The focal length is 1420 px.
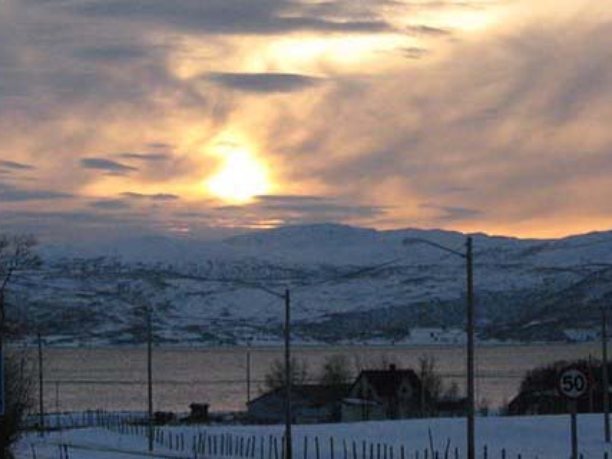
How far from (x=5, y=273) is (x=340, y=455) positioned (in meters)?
23.2

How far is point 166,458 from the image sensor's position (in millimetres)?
60496

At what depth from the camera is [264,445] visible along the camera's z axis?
70424 mm

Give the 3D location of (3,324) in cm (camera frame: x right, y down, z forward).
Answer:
(-1456, 459, 6804)

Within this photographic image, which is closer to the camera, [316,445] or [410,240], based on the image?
[410,240]

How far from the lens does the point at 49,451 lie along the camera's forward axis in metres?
61.6

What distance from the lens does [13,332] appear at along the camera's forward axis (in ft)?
239

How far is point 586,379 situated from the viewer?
127 ft

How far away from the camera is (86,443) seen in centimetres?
7314

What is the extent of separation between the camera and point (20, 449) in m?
61.0

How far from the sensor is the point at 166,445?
74103mm

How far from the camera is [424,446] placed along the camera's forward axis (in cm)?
6668

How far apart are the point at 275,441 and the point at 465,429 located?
13.9m

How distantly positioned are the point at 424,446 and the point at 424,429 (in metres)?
12.7

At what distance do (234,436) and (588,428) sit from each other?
64.1 feet

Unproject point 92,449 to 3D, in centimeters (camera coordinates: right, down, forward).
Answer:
(-1008, 1039, 6689)

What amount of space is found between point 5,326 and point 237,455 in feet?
47.5

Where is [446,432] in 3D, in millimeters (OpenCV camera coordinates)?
(7553, 10923, 77233)

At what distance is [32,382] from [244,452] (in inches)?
546
